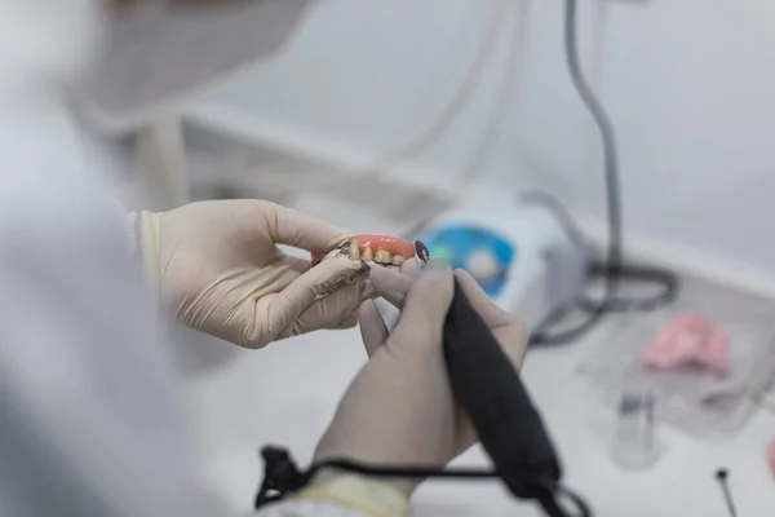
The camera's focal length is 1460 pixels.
1. Length of the dental model at [371, 250]?
Roughly 5.8 cm.
2. Length of the black handpiece?
Roughly 15.0 cm.
3. The white latex glove at [411, 375] — depth?
Roughly 76.9 cm.
4. I need the width of the black handpiece.
Roughly 3.1 cm.
5. The dental model at [371, 250] — depth?
Roughly 83.3 cm.
